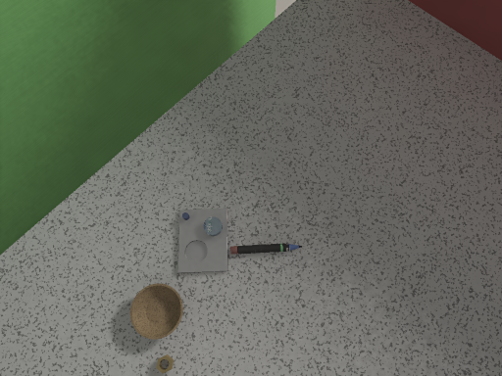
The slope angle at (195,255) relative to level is 0 deg.
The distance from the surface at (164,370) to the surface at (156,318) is 3 inches.
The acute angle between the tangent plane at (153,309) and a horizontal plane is 0 deg.
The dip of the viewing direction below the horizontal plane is 71 deg.
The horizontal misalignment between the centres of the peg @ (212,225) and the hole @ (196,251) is 2 inches.
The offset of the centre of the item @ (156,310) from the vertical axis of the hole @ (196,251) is 5 inches.
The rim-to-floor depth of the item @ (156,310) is 1 inch.
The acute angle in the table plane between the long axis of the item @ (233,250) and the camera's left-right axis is 3 deg.
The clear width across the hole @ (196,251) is 2 inches.
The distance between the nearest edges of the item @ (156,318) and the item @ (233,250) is 5 inches.
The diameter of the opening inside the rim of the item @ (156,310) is 3 inches.
